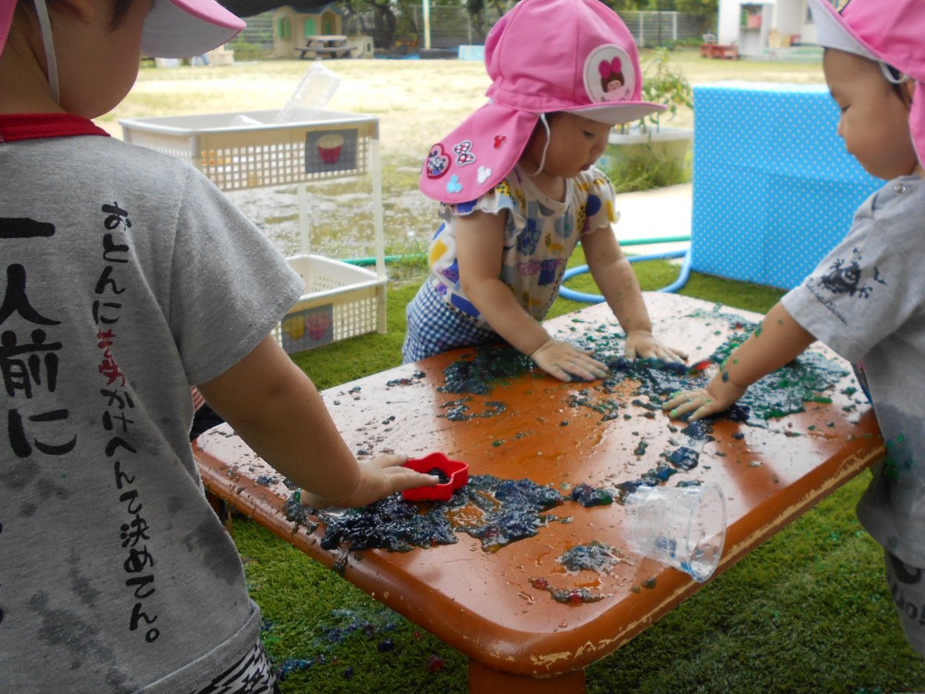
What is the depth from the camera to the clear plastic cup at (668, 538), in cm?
98.6
